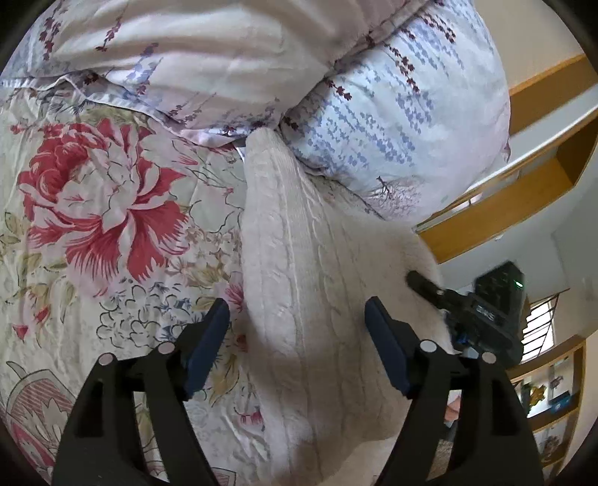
The camera is separated from the blue-patterned pillow at (392, 123) by 24.0cm.
Along the camera's viewing axis, the point at (375, 119) is 23.8cm out.
Between the point at (234, 256) and the point at (293, 350), the one that comes first in depth is the point at (293, 350).
Seen from the camera, of the quilt at (112, 224) and the point at (198, 137) the further one is the point at (198, 137).
The segment joining the quilt at (112, 224) and the point at (113, 191) has a length of 2.1cm.
Looking through the camera, the point at (113, 191) is about 10.0cm away.
The real-world distance between the point at (315, 390) and the blue-patterned pillow at (392, 123) is approximately 28.6cm.
